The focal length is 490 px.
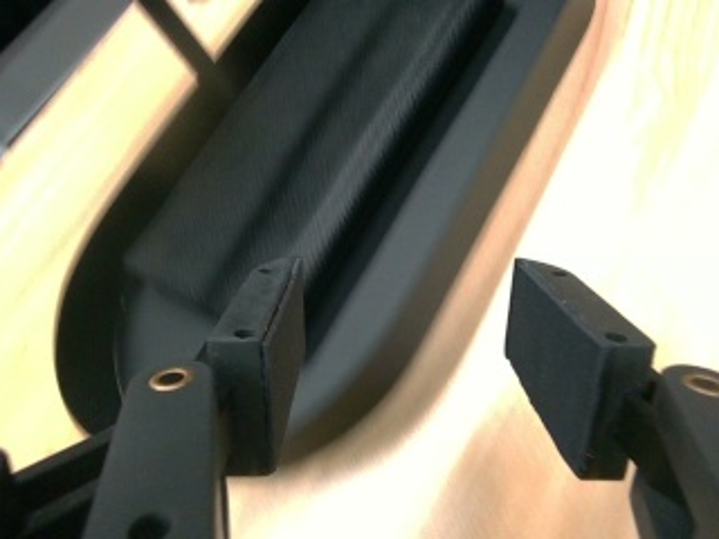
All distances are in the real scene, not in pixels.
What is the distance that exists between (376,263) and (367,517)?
83 millimetres

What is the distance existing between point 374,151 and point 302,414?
0.099 m

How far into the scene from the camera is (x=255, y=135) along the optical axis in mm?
212

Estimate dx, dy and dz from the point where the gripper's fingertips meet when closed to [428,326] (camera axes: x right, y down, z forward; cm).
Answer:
(1.3, 1.1, 4.8)

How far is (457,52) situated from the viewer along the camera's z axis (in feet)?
0.657

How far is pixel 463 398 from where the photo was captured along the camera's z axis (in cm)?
15.0

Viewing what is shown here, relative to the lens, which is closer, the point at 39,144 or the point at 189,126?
the point at 189,126

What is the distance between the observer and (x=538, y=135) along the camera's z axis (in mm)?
184

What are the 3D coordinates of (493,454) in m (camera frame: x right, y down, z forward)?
(0.038, 0.053, 0.140)

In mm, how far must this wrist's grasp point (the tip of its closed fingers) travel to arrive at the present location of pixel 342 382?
38

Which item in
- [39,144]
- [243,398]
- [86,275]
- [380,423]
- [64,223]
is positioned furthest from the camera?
[39,144]

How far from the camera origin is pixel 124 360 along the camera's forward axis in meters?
0.208

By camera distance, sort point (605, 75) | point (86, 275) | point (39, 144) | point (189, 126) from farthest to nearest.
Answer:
point (39, 144) > point (189, 126) > point (86, 275) > point (605, 75)

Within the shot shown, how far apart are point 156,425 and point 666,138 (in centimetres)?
17.7

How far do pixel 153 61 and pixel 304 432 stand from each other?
11.92 inches

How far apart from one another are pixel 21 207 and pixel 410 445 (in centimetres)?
30.0

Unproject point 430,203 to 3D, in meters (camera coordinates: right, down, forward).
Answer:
(0.027, -0.025, 0.184)

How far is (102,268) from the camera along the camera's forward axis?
0.690ft

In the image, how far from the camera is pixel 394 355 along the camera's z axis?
5.86 inches

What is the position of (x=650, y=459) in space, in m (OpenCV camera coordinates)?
(0.041, 0.027, 0.069)

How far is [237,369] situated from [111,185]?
0.835 feet

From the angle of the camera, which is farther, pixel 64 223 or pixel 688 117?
pixel 64 223

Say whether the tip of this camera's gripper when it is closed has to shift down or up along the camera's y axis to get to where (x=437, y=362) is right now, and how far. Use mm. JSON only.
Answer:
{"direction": "down", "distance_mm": 23}

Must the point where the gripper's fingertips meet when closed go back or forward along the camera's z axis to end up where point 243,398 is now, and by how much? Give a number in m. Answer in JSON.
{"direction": "back", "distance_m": 0.039}

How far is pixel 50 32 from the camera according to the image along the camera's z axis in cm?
129.8

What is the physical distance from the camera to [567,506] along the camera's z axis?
0.416ft

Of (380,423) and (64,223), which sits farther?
(64,223)
